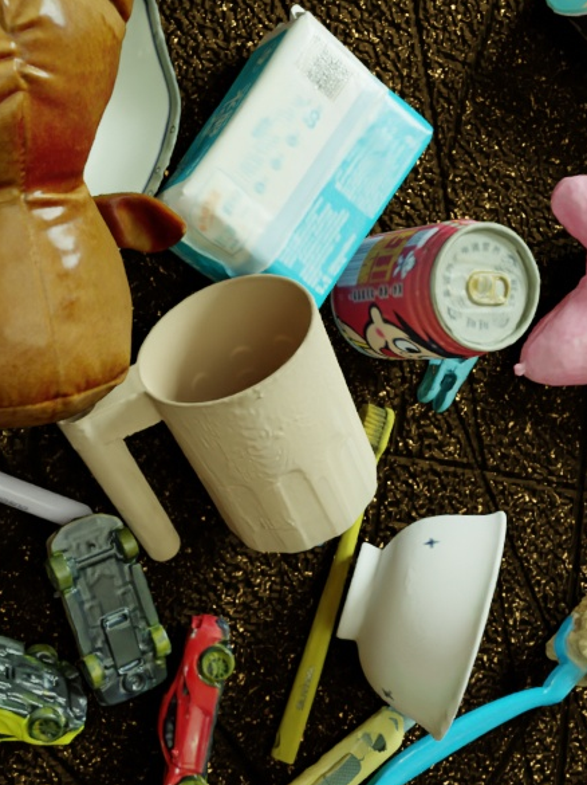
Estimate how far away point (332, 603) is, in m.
0.629
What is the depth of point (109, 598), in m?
0.557
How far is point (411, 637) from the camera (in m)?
0.587
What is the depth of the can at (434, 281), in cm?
60.8
